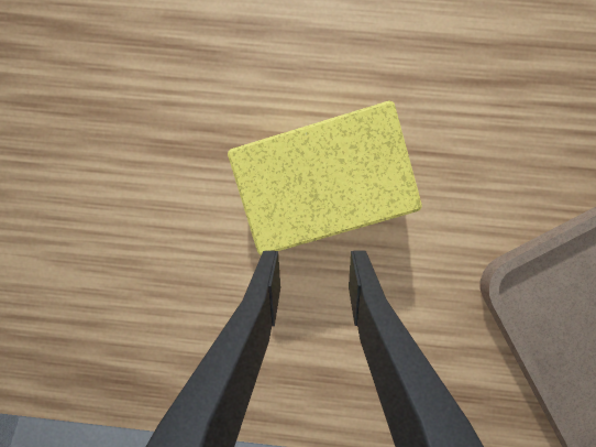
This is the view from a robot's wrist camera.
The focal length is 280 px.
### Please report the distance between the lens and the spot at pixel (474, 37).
19.0 centimetres.

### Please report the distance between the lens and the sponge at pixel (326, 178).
17.3 centimetres.

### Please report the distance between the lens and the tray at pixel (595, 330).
20.1 centimetres.

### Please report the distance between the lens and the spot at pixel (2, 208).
24.2 centimetres.

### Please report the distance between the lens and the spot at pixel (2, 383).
25.9 centimetres.

